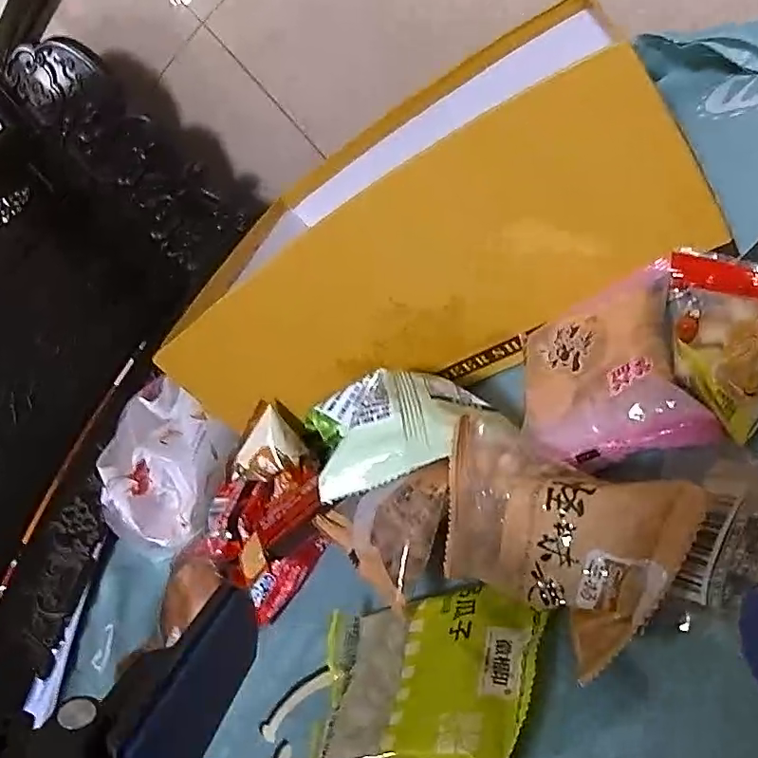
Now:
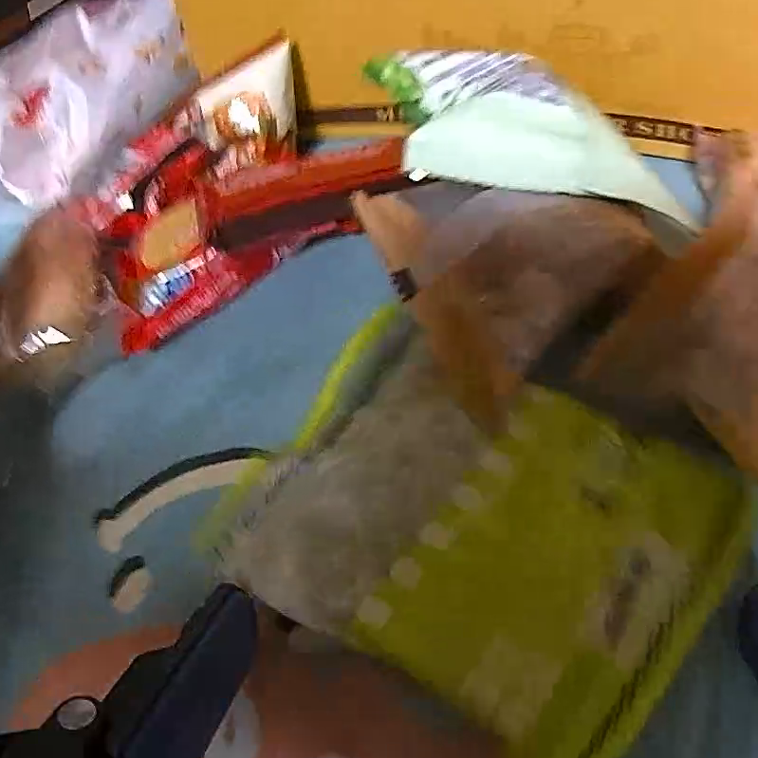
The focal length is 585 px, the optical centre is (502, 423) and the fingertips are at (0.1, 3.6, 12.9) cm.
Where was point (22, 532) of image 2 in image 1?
[226, 743]
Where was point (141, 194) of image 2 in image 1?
[234, 525]
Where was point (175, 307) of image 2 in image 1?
[272, 597]
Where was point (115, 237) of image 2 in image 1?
[227, 559]
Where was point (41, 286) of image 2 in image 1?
[192, 603]
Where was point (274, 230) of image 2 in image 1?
[302, 537]
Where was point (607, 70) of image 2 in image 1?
[450, 330]
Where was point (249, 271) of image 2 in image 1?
[307, 562]
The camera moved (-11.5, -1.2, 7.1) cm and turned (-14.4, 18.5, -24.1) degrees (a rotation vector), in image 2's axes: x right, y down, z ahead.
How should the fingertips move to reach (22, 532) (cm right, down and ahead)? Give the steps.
Match in image 1: (226, 743)
Lens distortion: too large to triangulate
Estimated depth ≈ 13.8 cm
Right of the camera ≈ -15.4 cm
Down from the camera ≈ 3.5 cm
From the fingertips = (right, down, depth) - fingertips = (-15.4, 3.5, 13.8) - (0.1, 3.6, 12.9) = (-15.5, -0.1, 0.9) cm
Between the fingers? no
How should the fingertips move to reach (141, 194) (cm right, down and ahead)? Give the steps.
Match in image 1: (234, 525)
Lens distortion: too large to triangulate
Estimated depth ≈ 19.3 cm
Right of the camera ≈ -14.8 cm
Down from the camera ≈ -9.4 cm
From the fingertips = (right, down, depth) - fingertips = (-14.8, -9.4, 19.3) - (0.1, 3.6, 12.9) = (-14.9, -13.0, 6.4) cm
Between the fingers? no
